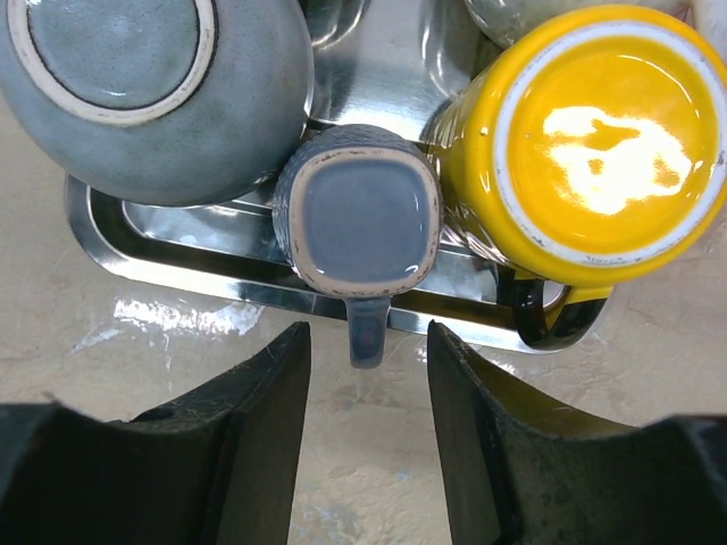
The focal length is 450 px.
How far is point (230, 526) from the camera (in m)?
0.07
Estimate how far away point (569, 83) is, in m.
0.13
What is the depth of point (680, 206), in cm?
13.1
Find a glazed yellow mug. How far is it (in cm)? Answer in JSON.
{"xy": [579, 156], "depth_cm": 12.9}
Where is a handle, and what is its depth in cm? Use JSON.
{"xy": [367, 315], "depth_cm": 14.8}
